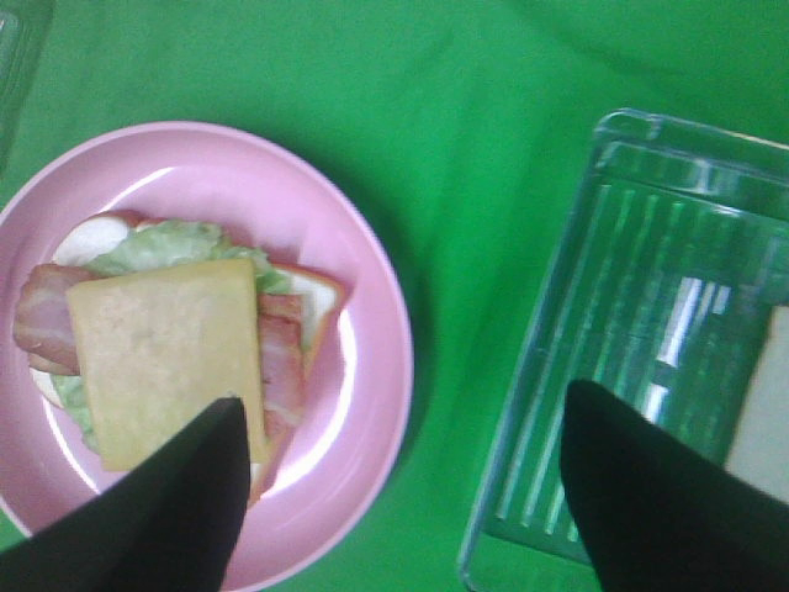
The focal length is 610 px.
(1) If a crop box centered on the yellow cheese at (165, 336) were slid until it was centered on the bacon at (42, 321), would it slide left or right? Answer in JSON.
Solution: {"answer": "left"}
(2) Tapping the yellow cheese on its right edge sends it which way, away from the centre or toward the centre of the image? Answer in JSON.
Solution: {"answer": "away from the centre"}
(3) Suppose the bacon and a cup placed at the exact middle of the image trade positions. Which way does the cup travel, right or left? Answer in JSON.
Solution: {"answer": "left"}
